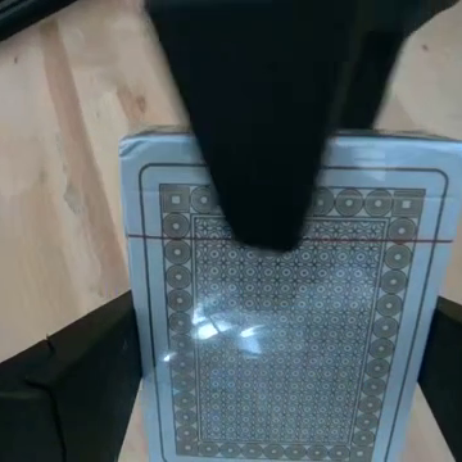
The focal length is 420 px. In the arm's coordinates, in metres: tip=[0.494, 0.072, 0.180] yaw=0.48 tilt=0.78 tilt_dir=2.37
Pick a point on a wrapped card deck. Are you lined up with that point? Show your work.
Wrapped card deck: at (294, 320)
Spot straight below the gripper: (273, 305)
Gap right in the image: about 0.008 m
Gap up in the image: about -0.008 m
Image right, in the arm's axes = (cos(yaw), sin(yaw)) = (cos(0.48), sin(0.48)) = (0.887, 0.462)
Image up, in the arm's axes = (-sin(yaw), cos(yaw)) = (-0.462, 0.887)
Move = gap right * image right + gap up * image up = 0.008 * (0.887, 0.462) + (-0.008) * (-0.462, 0.887) = (0.011, -0.003) m
Target = tip + move = (0.494, 0.072) + (0.011, -0.003) = (0.505, 0.069) m
Length of the move = sqrt(0.011^2 + (-0.003)^2) = 0.011 m
Lined up (within 0.02 m)? 0.011 < 0.02, so yes
